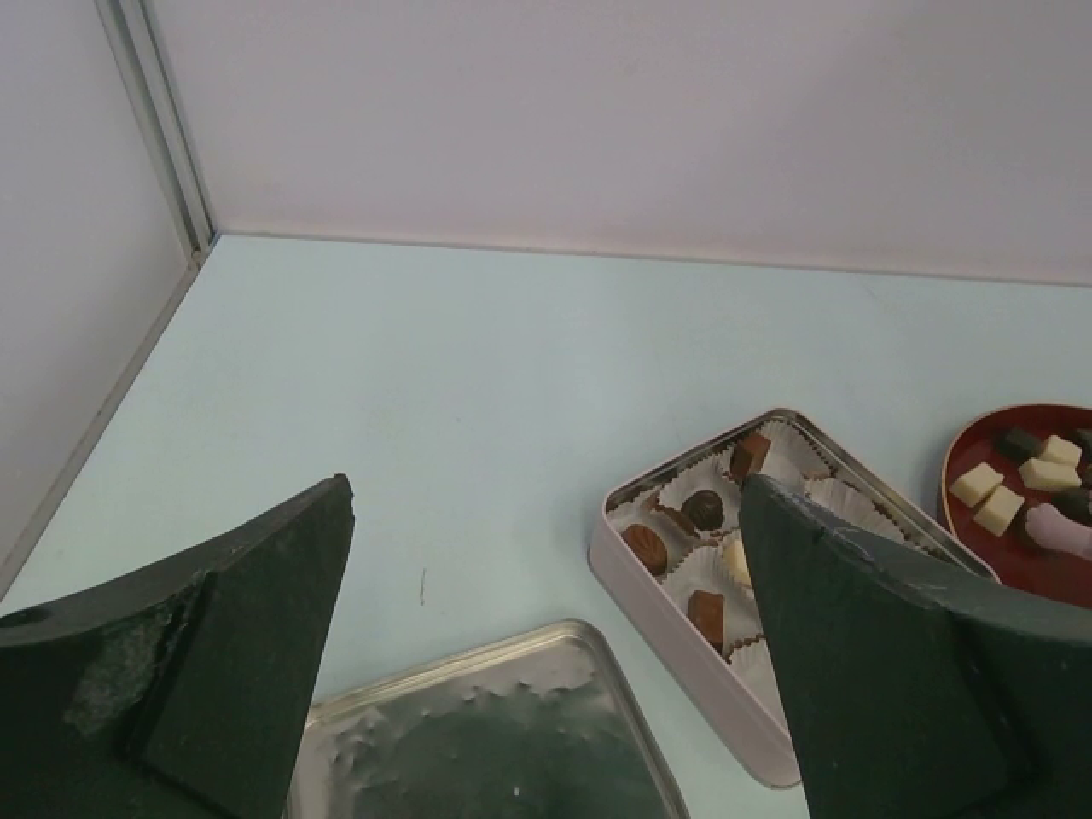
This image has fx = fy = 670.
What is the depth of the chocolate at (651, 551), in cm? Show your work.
Real size ~ 3.5 cm
Edge pixels: (632, 526), (665, 569)
Apparent size = sqrt((665 - 632)**2 + (569 - 526)**2) = 54 px
Depth = focal length * real size / apparent size = 670 * 3.5 / 54 = 43.4 cm
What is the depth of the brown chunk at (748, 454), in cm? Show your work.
Real size ~ 3.4 cm
Edge pixels: (737, 479), (758, 436)
Apparent size = sqrt((758 - 737)**2 + (479 - 436)**2) = 48 px
Depth = focal length * real size / apparent size = 670 * 3.4 / 48 = 47.5 cm
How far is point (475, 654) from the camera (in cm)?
38.3
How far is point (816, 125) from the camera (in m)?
0.622
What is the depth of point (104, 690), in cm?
6.8
